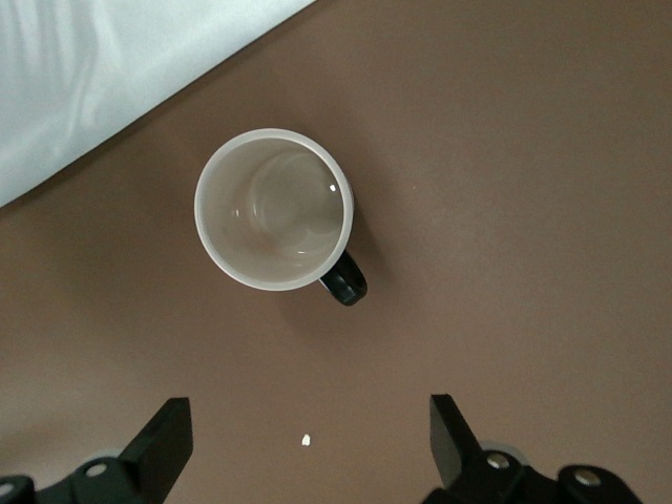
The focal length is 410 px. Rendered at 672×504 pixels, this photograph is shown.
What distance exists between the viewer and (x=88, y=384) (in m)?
0.365

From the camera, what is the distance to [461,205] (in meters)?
0.310

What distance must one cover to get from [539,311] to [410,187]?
13.9 centimetres

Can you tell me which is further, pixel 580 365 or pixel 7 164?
pixel 7 164

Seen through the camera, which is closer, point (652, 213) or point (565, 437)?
point (652, 213)

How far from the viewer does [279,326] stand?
1.111 ft

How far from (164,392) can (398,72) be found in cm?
33.0

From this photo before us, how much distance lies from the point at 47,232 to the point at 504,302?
1.270 ft

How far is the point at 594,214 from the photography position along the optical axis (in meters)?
0.301

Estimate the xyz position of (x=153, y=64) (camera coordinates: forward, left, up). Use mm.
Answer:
(318, 146, 149)

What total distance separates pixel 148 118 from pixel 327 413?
28.5 centimetres

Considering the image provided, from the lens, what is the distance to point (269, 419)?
0.351 meters

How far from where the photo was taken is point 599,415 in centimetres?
32.1

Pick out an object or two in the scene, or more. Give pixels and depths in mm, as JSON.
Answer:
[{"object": "white mug", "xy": [274, 208], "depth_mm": 326}, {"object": "tiny white crumb", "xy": [306, 439], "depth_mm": 348}, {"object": "folded white cloth", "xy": [106, 74], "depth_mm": 323}]

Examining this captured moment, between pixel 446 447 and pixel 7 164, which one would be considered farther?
pixel 7 164

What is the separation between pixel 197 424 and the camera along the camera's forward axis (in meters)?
0.359

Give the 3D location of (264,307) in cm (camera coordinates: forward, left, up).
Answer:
(33.8, 6.2, -4.4)

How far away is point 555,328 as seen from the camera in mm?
315
